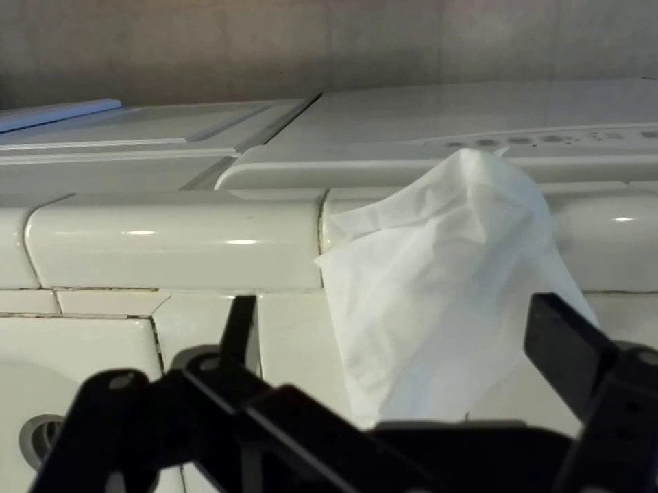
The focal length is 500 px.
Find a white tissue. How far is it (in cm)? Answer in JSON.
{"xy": [443, 261], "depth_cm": 18.3}
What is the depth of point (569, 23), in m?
0.98
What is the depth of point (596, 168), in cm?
26.2
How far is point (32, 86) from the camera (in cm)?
120.7
